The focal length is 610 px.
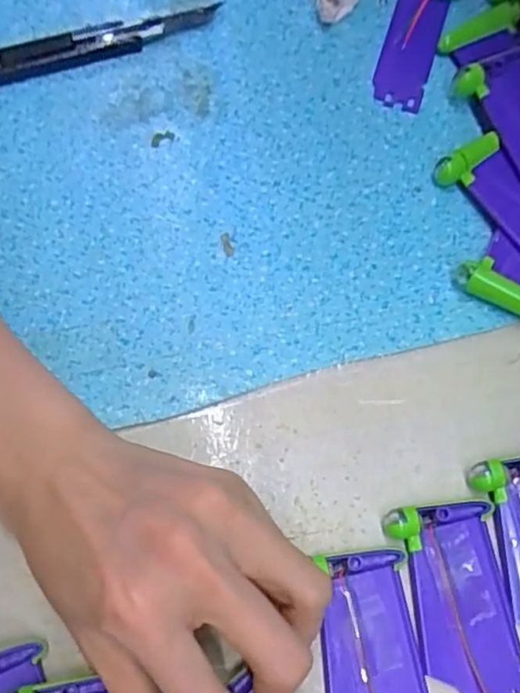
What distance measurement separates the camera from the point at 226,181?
0.308 metres

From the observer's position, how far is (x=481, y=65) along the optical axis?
0.318m

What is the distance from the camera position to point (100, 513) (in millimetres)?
187

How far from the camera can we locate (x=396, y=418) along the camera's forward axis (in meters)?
0.260

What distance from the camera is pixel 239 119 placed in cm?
32.3

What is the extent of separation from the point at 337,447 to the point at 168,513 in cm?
9.6

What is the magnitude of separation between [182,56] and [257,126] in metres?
0.053

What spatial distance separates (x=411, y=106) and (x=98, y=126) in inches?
5.95

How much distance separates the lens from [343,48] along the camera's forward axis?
0.343m

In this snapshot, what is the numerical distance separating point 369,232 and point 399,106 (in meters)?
0.070

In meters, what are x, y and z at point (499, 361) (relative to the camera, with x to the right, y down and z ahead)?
(0.105, 0.011, 0.272)

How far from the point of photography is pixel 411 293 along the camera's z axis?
28.5cm

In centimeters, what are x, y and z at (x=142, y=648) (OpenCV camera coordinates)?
(-3.4, 8.9, 16.2)

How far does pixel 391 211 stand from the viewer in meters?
0.304

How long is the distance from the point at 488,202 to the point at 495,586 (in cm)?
17.2

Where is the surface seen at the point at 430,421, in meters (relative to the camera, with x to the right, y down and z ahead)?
(0.073, 0.036, 0.259)

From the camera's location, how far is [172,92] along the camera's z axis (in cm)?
32.9
